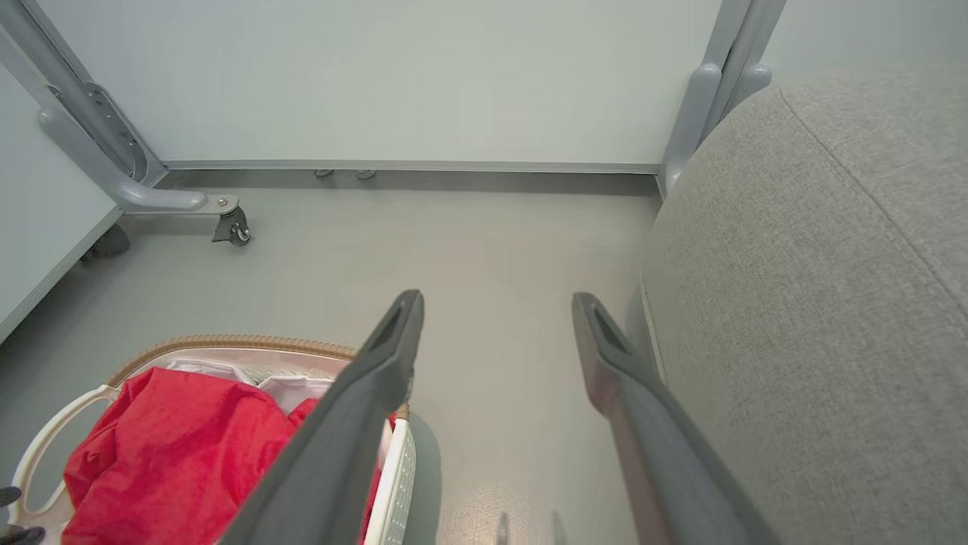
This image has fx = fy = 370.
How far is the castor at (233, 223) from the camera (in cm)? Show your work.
True size ≈ 6.2 cm
Edge pixels: (230, 242), (236, 206)
Size in the image = √((236 − 230)² + (242 − 206)²) = 36 px
Distance from the camera = focal length × true size / size in the image = 370 × 6.2 / 36 = 63.7 cm
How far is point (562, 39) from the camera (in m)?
0.488
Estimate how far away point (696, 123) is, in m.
0.541
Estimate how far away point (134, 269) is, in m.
0.632
